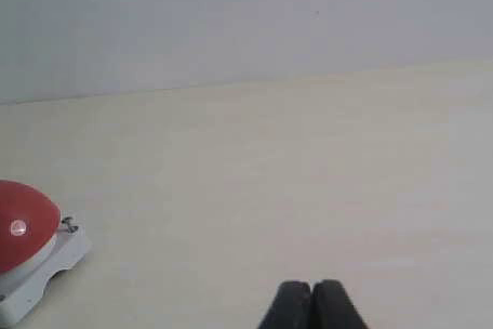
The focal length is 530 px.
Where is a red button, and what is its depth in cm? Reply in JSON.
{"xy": [2, 219], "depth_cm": 34.2}
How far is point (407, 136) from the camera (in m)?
0.538
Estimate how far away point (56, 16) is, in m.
0.612
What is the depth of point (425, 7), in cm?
65.0
